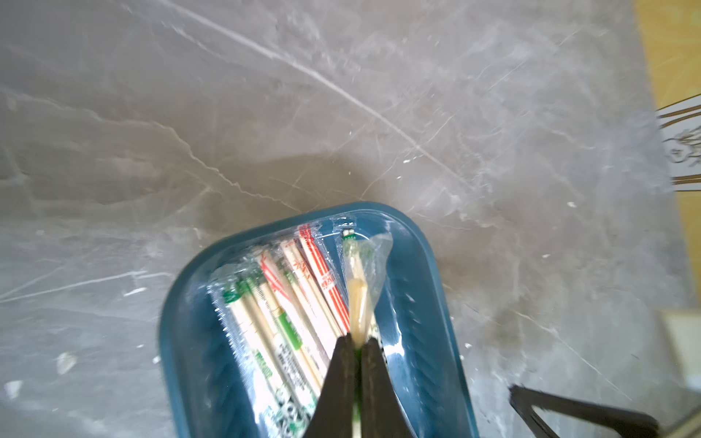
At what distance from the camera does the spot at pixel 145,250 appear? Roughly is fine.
About 18 centimeters
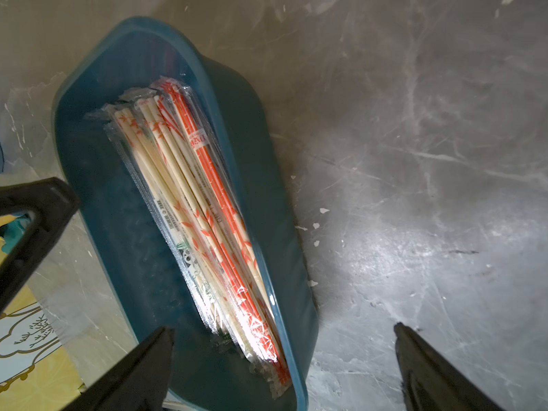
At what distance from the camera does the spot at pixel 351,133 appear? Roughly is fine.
About 14 centimeters
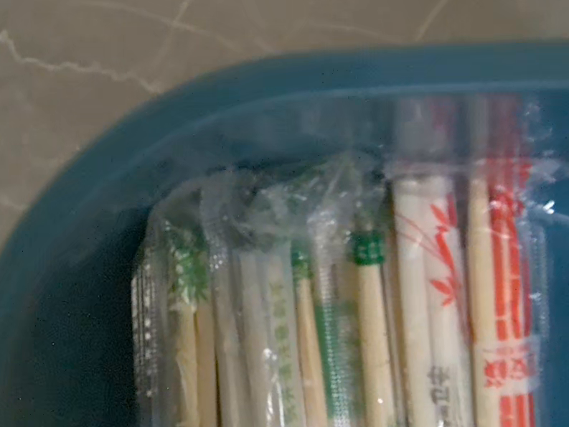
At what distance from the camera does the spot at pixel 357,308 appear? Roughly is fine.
About 12 centimeters
